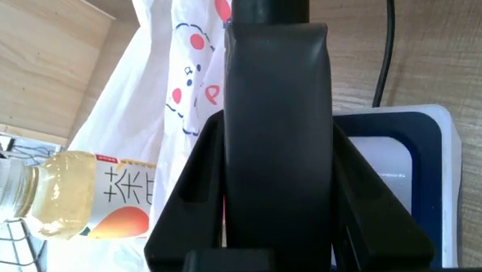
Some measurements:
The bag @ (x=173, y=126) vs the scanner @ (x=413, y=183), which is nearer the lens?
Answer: the scanner
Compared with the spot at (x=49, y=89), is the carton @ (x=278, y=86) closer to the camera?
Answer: yes
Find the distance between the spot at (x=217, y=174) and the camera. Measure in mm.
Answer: 91 mm
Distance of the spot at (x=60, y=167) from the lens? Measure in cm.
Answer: 18.6 cm
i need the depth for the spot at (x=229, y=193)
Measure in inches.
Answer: 3.4 in
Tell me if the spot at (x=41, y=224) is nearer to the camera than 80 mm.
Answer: no
